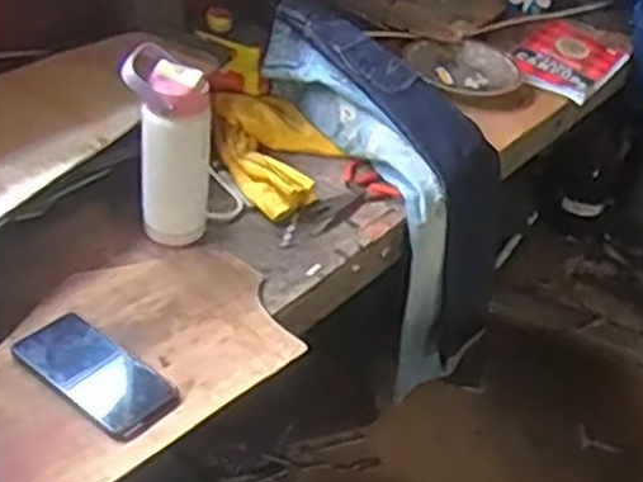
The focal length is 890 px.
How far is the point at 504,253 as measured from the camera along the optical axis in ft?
7.31

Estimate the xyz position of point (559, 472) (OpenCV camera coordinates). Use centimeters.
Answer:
(48.5, 46.9, 179.1)

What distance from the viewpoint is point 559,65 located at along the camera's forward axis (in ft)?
4.89

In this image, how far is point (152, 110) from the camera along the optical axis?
97.4 cm

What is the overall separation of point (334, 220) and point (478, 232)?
25.6cm

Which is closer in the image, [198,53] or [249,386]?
[249,386]

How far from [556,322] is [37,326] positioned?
1445 millimetres

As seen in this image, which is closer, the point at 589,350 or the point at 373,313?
the point at 373,313

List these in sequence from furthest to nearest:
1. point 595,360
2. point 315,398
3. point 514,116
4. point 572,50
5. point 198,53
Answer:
point 595,360 > point 315,398 > point 572,50 > point 514,116 > point 198,53

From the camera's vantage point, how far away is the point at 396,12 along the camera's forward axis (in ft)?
5.16

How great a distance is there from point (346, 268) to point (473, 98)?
1.558 feet

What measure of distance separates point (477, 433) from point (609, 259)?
0.71 metres

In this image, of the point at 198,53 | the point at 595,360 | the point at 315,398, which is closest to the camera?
the point at 198,53

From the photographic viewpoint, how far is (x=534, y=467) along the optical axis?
1.81 metres

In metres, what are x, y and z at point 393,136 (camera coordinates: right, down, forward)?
(0.098, -0.142, 1.191)

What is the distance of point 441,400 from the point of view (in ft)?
6.29

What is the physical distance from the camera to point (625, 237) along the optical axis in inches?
88.71

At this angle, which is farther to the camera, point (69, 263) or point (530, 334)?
point (530, 334)

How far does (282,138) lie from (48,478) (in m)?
0.58

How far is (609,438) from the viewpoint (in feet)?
6.04

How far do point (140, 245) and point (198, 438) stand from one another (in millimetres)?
722

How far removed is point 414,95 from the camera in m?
1.22

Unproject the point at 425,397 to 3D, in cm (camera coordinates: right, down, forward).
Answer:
(22.5, 33.6, 191.4)
